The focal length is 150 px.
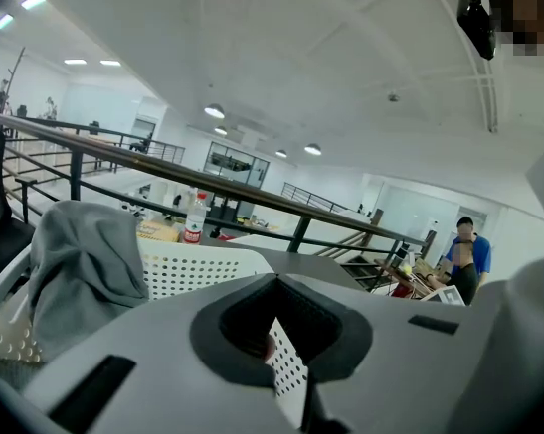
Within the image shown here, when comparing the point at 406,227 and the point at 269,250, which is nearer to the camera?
the point at 269,250

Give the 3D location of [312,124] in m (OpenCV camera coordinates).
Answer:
(1.386, -3.117, 4.426)

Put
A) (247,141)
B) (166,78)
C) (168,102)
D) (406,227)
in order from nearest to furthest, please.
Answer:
(166,78), (168,102), (406,227), (247,141)

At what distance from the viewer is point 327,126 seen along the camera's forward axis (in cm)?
425.6

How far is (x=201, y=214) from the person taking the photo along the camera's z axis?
1.685 feet

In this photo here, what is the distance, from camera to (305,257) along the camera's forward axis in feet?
2.797

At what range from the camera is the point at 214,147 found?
19.760ft

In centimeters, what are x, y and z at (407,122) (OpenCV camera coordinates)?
(308.5, -206.1, 229.0)

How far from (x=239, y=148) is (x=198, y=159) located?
191.1cm

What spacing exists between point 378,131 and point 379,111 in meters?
0.614

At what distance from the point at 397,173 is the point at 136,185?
6.500m

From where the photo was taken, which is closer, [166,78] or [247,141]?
[166,78]

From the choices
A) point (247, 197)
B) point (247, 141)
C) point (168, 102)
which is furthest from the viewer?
point (247, 141)

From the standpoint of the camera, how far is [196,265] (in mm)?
250

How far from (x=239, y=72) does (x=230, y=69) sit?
23.9 centimetres

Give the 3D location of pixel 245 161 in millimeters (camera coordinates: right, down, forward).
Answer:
(-1250, -2556, 6570)

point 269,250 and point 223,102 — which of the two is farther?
point 223,102

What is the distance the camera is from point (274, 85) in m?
3.078

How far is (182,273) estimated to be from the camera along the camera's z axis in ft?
0.790

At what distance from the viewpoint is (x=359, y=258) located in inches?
140.13

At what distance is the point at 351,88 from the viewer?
2.435 meters

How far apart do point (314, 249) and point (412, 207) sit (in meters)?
3.986

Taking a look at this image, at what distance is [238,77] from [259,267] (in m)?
4.667
